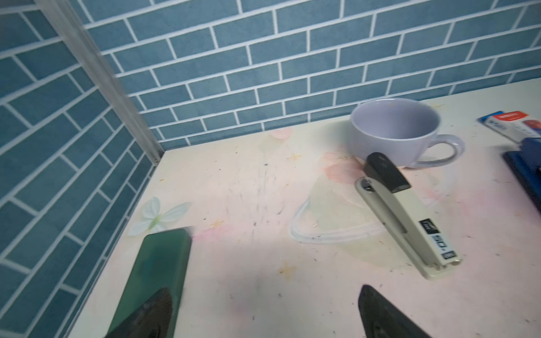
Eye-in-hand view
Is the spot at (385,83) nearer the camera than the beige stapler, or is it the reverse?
beige stapler

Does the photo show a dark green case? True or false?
true

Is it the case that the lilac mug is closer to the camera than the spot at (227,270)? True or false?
false

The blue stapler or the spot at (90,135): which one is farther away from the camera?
not in frame

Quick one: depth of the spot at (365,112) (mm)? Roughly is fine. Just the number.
325

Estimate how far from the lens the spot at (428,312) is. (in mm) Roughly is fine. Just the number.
191

